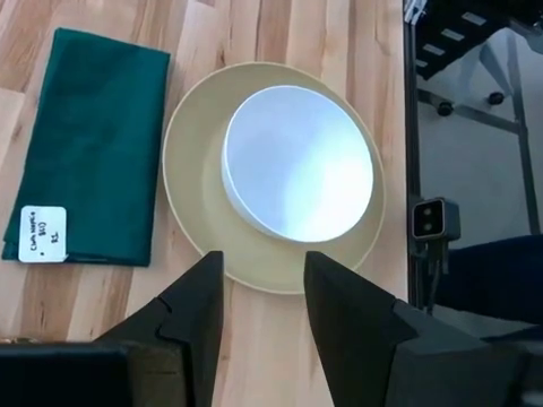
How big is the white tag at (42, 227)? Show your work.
Physical size: about 5.0 cm
Edge pixels: (42, 206), (42, 262)
Size in pixels = 262 - 206 = 56 px
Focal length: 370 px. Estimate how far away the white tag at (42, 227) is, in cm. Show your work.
Depth = focal length * physical size / size in pixels = 370 * 5.0 / 56 = 33.0 cm
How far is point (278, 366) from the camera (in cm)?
36.4
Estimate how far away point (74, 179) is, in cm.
33.7
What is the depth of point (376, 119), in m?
0.487
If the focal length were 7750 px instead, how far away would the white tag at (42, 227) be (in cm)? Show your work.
Depth = focal length * physical size / size in pixels = 7750 * 5.0 / 56 = 692.0 cm
